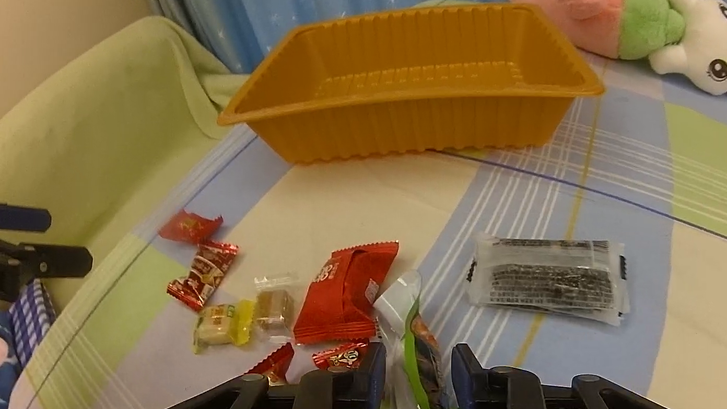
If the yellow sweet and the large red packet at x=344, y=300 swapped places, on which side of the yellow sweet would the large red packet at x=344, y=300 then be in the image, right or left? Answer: left
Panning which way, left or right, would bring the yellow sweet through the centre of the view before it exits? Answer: left
